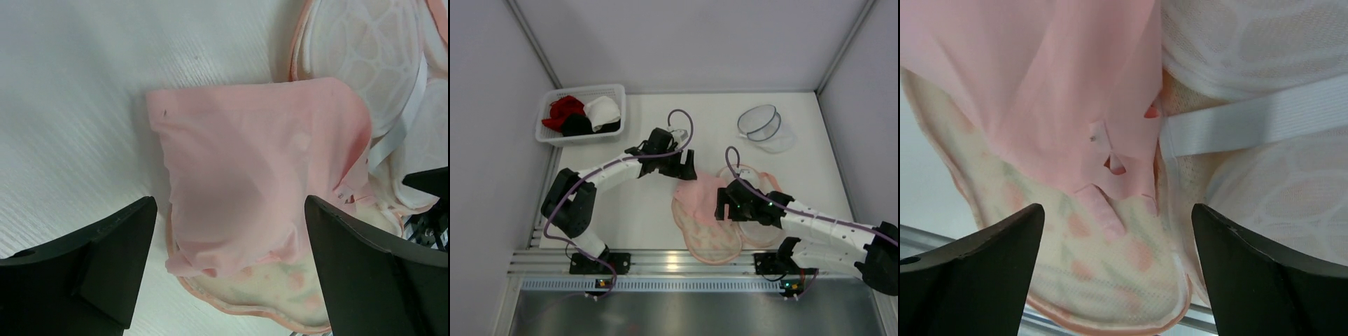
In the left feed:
How far is the bra at (259,174) beyond where the jaws currently end, along the gripper axis in cm? A rough figure will do. Just the number. Answer: 3
Would lining up on the bra at (259,174) mean heading right? Answer: Yep
